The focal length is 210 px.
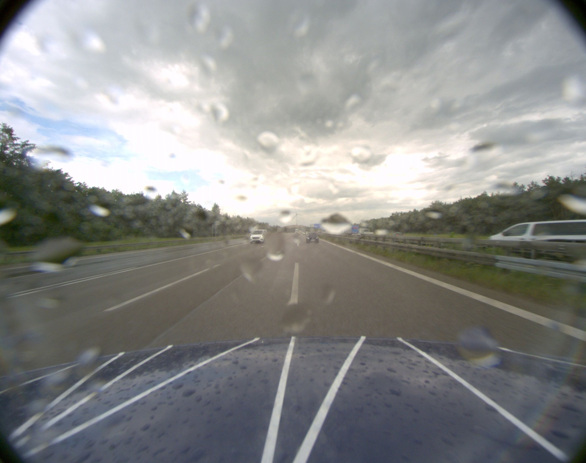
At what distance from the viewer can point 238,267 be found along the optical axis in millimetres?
9840

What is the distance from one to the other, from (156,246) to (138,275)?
21110 millimetres

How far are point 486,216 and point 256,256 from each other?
68436 mm

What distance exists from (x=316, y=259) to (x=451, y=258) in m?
6.45

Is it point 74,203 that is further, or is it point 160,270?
point 74,203

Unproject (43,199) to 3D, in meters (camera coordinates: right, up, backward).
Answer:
(-30.21, 4.13, -24.79)

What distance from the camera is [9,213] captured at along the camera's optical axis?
20.3m

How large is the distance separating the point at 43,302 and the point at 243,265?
654cm

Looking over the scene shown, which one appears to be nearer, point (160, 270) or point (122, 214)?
point (160, 270)

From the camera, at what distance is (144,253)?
62.3 ft

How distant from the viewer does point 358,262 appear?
10500mm

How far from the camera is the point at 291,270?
8.59m

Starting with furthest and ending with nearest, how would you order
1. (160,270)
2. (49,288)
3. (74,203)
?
1. (74,203)
2. (160,270)
3. (49,288)

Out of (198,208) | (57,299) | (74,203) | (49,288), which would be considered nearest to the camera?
(57,299)

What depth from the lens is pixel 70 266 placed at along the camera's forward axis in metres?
11.6

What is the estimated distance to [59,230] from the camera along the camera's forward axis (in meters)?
24.9

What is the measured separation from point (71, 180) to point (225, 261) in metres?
52.7

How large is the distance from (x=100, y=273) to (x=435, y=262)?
47.8 feet

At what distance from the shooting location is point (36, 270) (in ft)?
35.6

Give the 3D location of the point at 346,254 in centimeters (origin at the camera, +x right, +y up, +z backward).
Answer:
(352, -141, -1395)

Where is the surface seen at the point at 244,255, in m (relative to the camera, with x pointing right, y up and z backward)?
(-3.65, -1.58, -15.06)

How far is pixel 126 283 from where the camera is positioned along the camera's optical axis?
725cm
